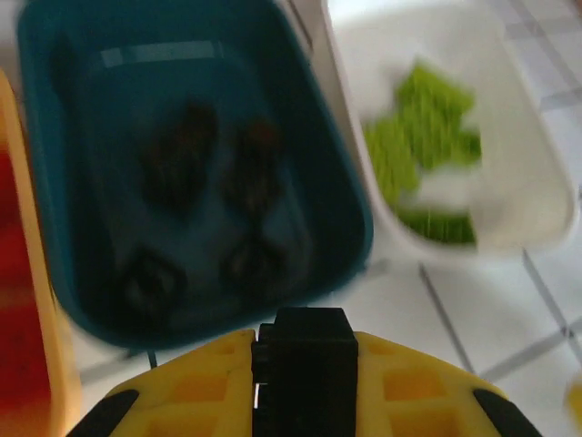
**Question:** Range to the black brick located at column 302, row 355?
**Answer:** About 6.7 cm

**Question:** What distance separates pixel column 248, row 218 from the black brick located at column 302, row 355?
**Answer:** About 19.1 cm

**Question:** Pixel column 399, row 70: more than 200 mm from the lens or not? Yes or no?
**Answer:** Yes

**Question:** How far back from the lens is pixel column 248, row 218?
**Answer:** About 25.3 cm

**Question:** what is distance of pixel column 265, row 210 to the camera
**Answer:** About 24.6 cm

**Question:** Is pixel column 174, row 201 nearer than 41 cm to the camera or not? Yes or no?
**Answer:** Yes

